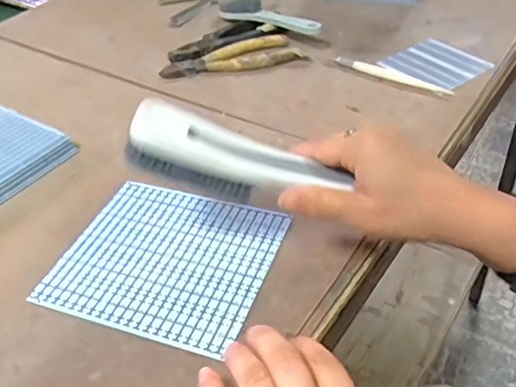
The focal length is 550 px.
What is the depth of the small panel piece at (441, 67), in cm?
60.3
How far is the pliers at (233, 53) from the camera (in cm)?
63.1
